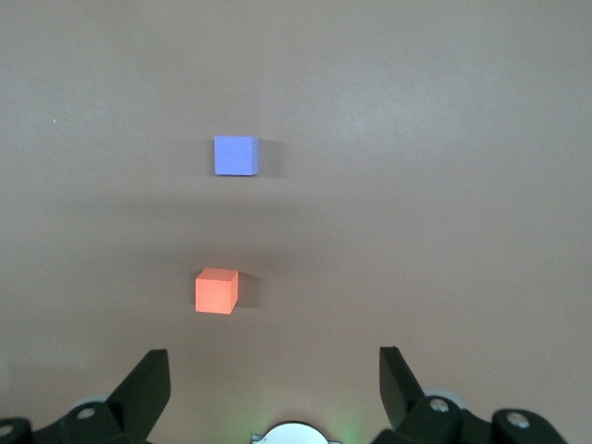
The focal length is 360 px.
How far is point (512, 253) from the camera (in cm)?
62.4
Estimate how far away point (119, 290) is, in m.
0.69
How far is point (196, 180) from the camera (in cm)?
63.8
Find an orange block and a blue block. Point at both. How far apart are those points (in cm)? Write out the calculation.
Orange block: at (216, 284), depth ≈ 61.2 cm
Blue block: at (235, 152), depth ≈ 55.7 cm
Offset across the image ≈ 21.9 cm
Depth offset = 61.2 − 55.7 = 5.5 cm
Straight-line distance = √(offset across the image² + depth offset²) = √(21.9² + 5.5²) = 22.6 cm
